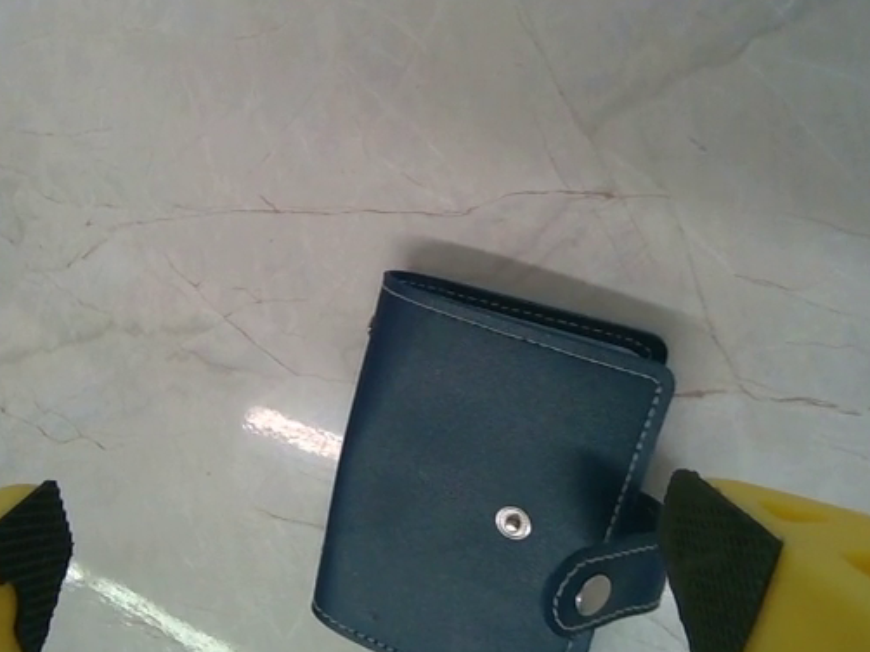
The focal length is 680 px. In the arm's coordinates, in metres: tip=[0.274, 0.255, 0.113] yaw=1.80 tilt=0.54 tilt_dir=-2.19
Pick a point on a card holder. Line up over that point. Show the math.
Card holder: at (501, 493)
Spot straight below the gripper: (490, 379)
Error right in the picture ≈ 0.003 m
Error up in the picture ≈ -0.030 m
Picture right, in the arm's axes = (cos(yaw), sin(yaw)) = (cos(1.80), sin(1.80)) = (-0.227, 0.974)
Picture up, in the arm's axes = (-sin(yaw), cos(yaw)) = (-0.974, -0.227)
Move = error right · picture right + error up · picture up = 0.003 · (-0.227, 0.974) + (-0.030) · (-0.974, -0.227) = (0.029, 0.010) m
Target = tip + move = (0.274, 0.255) + (0.029, 0.010) = (0.303, 0.265) m
Distance to move = √(0.029² + 0.010²) = 0.031 m
Lined up already (within 0.02 m)? 0.031 ≥ 0.02, so no
